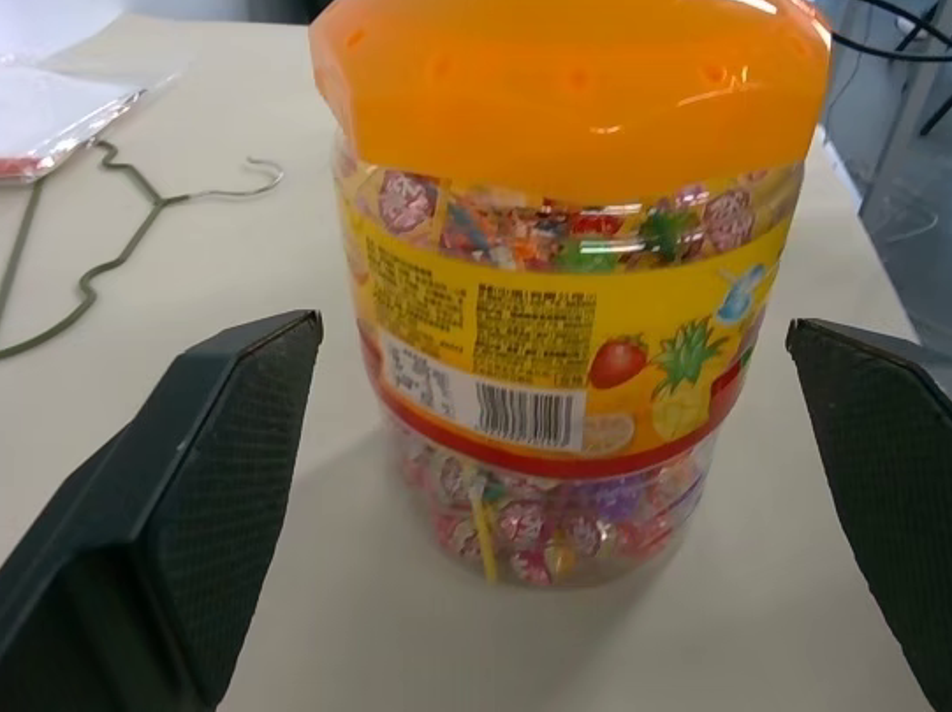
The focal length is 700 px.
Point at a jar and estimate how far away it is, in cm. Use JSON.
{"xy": [600, 285], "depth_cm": 15.4}
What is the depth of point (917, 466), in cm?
7.1
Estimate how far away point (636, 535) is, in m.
0.24
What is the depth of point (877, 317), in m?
0.38
